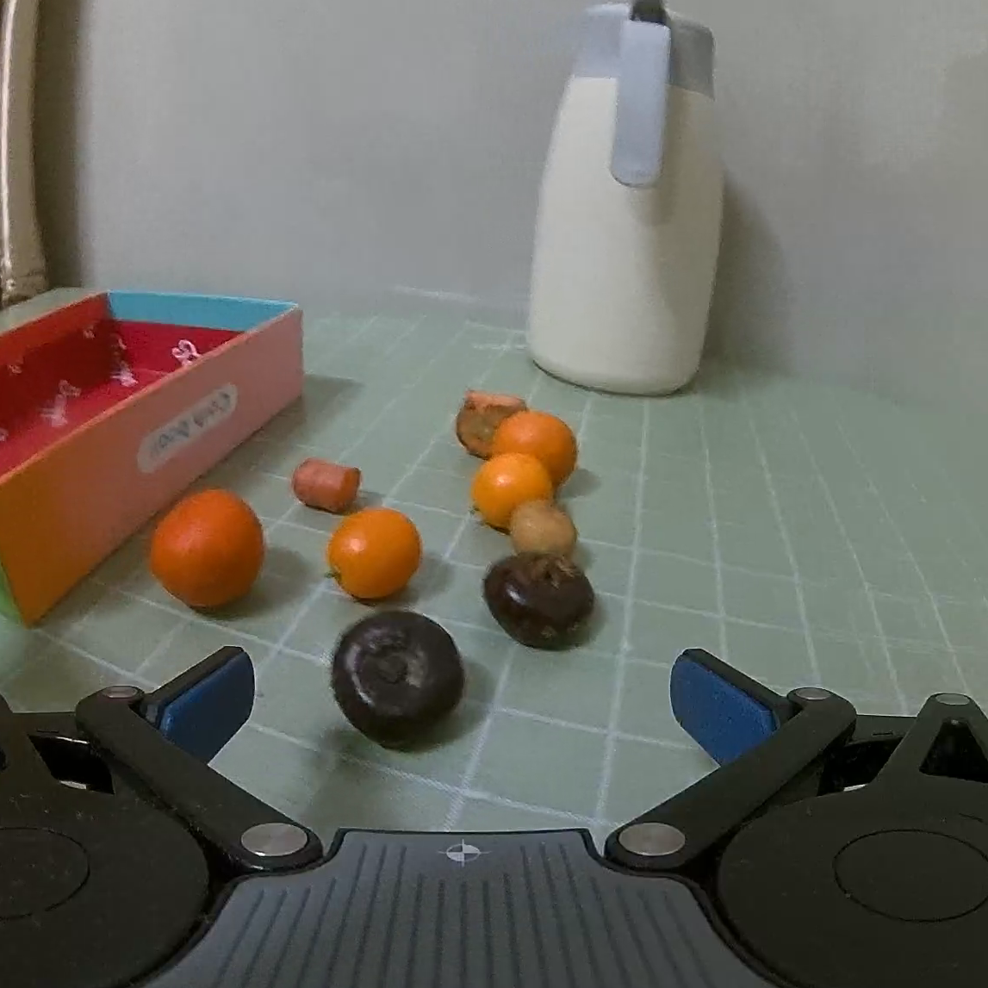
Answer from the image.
- How far into the scene is the grey lid @ 691,41, counting from the camera?
Options: 0.18 m | 0.11 m | 0.06 m | 0.30 m
- 0.30 m
- How far into the scene is the white jug, counting from the camera?
Options: 0.25 m | 0.18 m | 0.35 m
- 0.35 m
- How far into the scene is the dark fruit @ 538,597, counting from the camera?
Options: 0.21 m | 0.14 m
- 0.21 m
- How far into the scene is the box, counting from the camera?
Options: 0.85 m | 0.39 m | 0.18 m
- 0.18 m
- What would you say the width of the dark fruit @ 538,597 is?
Options: 0.07 m | 0.04 m
- 0.04 m
